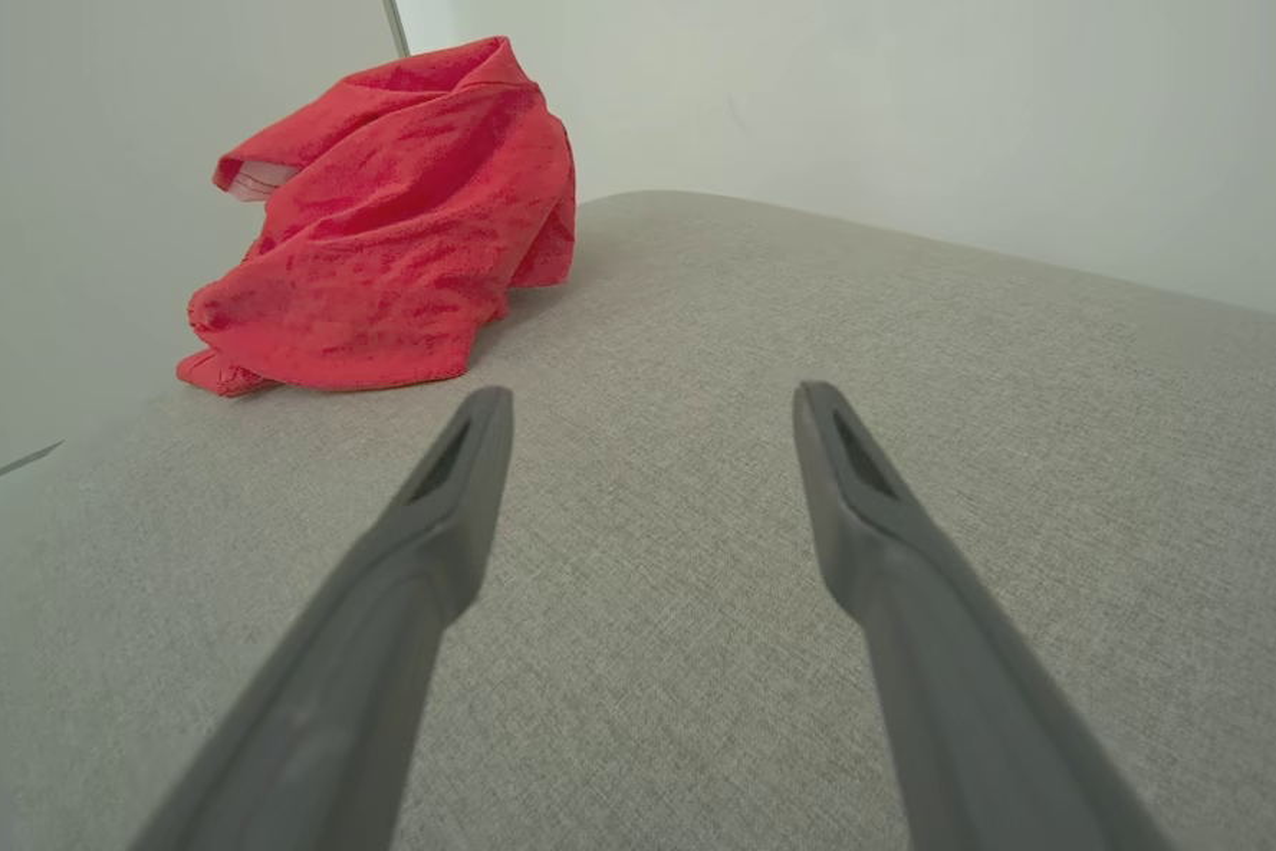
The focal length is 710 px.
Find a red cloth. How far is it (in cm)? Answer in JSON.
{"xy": [418, 220], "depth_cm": 32.5}
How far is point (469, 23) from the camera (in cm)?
102.0
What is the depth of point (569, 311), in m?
0.385
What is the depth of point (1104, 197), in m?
0.512
